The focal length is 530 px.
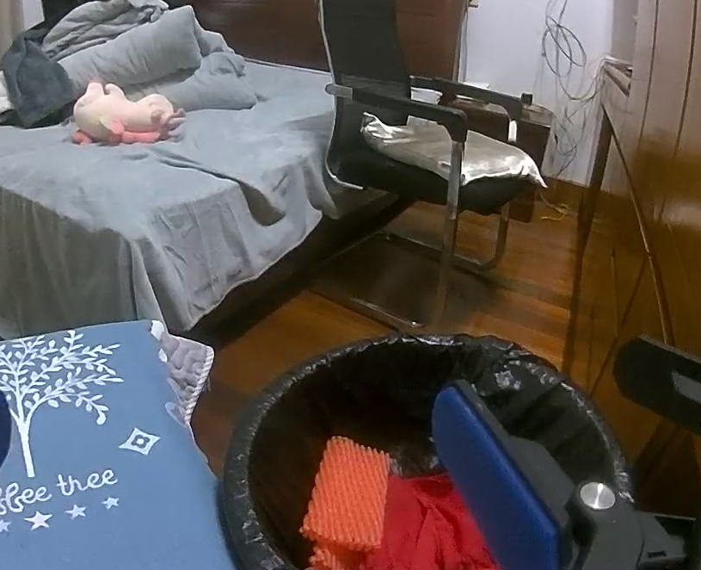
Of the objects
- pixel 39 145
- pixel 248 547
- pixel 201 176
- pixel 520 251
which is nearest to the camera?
pixel 248 547

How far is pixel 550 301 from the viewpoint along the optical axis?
1.72m

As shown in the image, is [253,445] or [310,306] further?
[310,306]

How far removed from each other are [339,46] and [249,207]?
523 mm

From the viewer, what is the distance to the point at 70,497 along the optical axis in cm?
33.4

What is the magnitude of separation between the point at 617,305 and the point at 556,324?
0.76 metres

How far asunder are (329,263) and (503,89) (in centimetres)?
138.7

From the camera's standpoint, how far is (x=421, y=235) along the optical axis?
79.39 inches

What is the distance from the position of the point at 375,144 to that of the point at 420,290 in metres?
0.48

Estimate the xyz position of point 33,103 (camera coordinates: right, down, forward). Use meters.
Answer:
(-1.001, -0.583, 1.400)

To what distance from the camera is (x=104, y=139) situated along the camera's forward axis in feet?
3.96

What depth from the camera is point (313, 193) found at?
1.45 metres

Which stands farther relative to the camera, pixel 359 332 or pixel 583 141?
pixel 583 141

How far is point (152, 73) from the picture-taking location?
5.100 feet

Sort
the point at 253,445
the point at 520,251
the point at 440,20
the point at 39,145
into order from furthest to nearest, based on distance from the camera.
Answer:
1. the point at 440,20
2. the point at 520,251
3. the point at 39,145
4. the point at 253,445

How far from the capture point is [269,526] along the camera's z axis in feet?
1.16

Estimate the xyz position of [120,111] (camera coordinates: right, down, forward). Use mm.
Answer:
(-577, -445, 1205)

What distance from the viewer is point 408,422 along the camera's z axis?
1.816ft

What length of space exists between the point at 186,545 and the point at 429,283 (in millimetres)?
1437

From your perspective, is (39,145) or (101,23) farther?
(101,23)

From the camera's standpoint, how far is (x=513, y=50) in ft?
7.55

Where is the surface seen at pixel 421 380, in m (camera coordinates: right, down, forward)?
(0.075, 0.098, 0.540)

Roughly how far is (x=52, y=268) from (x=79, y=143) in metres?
0.40
